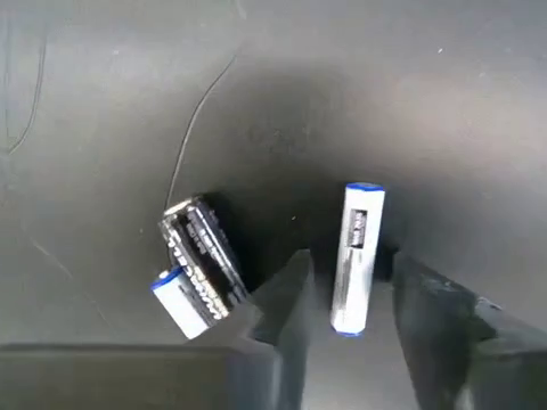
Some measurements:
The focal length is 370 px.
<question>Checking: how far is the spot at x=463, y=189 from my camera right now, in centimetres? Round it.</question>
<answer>Somewhere near 10 centimetres.</answer>
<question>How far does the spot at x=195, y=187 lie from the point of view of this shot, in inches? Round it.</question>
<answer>Around 4 inches.</answer>
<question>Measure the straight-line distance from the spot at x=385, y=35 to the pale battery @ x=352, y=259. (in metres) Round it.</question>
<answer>0.06 metres</answer>
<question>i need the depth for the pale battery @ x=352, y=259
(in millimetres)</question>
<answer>Approximately 99 millimetres.</answer>
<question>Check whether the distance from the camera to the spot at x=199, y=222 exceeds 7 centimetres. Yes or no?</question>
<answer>Yes</answer>
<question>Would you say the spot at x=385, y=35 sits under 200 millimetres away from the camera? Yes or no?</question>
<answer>Yes</answer>
